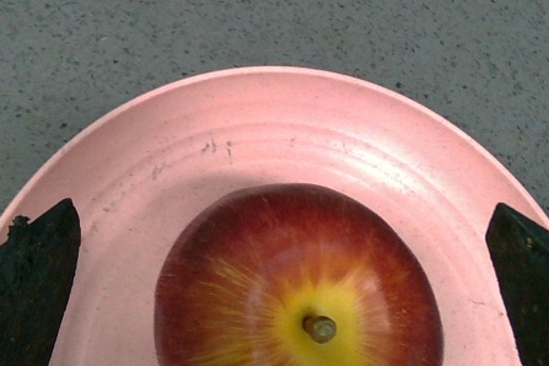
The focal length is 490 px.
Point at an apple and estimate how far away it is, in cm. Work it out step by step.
Position in the image: (296, 305)
Opposite edges: (155, 300), (435, 300)
Apparent size = 435 - 155 = 280 px
True size: about 7.1 cm
Distance = focal length * true size / apparent size = 490 * 7.1 / 280 = 12.4 cm
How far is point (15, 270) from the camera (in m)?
0.077
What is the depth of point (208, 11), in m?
0.239
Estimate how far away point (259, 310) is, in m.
0.113
